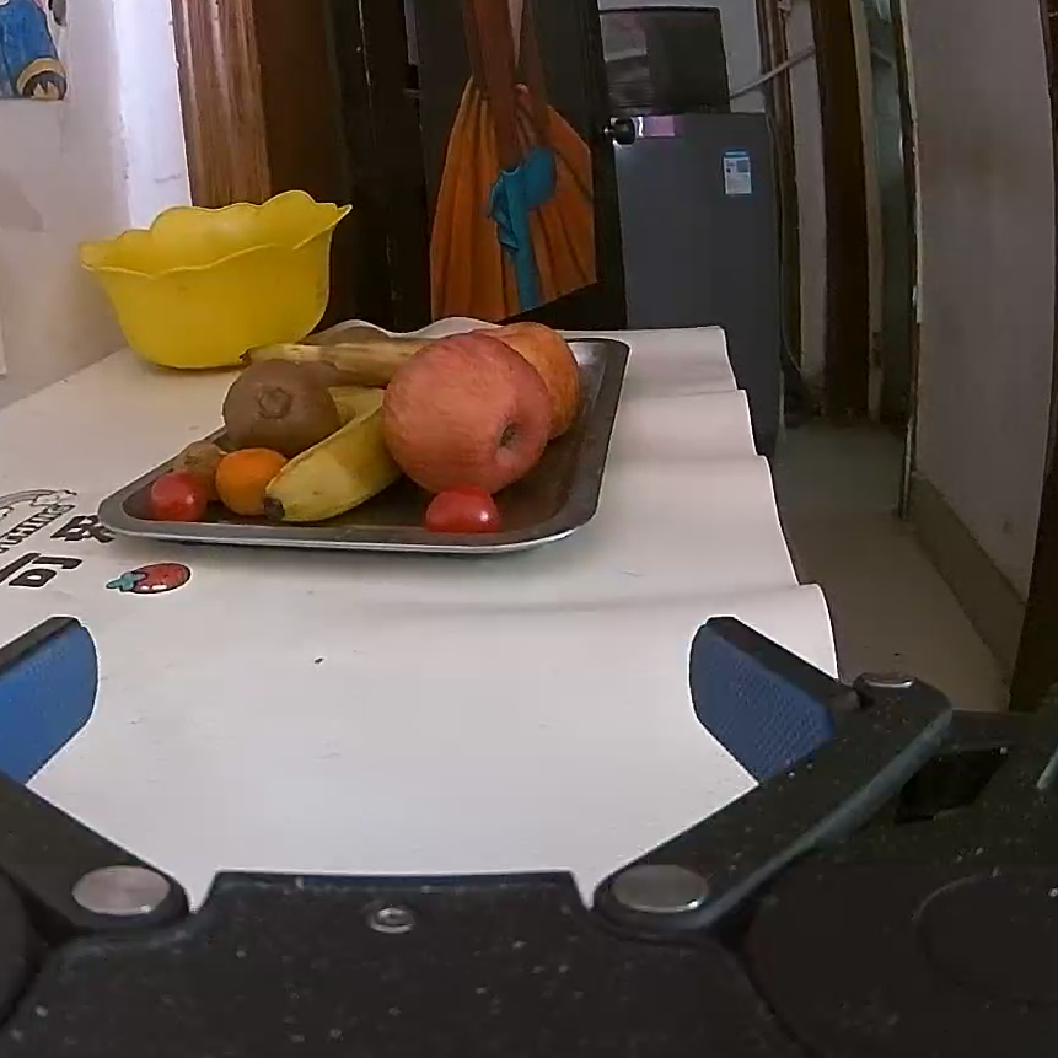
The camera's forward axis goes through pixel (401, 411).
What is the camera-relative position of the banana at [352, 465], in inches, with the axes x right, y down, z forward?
(-0.7, 0.9, 14.7)
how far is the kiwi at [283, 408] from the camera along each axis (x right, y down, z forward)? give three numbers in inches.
(-1.9, 0.0, 15.8)
